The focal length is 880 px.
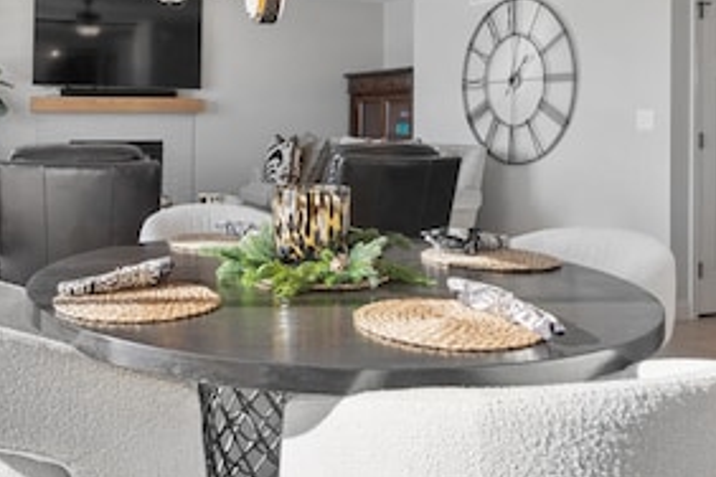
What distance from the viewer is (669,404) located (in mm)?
975

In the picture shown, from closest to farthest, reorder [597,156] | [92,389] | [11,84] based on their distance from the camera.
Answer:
[92,389]
[597,156]
[11,84]

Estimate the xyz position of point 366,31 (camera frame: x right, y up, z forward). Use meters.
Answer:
(0.08, 2.11, 8.83)

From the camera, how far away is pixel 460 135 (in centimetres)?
679

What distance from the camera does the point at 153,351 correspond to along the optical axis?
1.21 meters

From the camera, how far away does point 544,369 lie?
4.10 ft

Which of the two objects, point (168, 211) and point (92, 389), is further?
point (168, 211)

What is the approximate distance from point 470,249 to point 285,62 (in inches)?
264

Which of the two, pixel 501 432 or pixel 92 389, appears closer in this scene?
pixel 501 432

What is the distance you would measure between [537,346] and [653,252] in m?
0.90

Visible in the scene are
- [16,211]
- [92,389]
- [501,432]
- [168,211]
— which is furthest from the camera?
[16,211]

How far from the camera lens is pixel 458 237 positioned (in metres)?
2.13

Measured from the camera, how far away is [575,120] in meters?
5.64

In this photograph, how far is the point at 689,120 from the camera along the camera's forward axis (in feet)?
16.5

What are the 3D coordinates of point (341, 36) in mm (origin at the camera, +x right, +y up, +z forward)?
(-173, 2037, 8713)

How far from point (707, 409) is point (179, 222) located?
184 cm

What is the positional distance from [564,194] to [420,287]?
14.0ft

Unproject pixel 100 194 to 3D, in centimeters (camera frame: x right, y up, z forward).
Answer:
(-104, 18, 343)

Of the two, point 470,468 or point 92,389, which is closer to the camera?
point 470,468

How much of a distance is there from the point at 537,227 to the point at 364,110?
2.89m

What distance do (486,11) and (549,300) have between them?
510 centimetres

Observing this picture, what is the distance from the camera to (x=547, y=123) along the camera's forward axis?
232 inches

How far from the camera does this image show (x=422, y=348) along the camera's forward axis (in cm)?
127
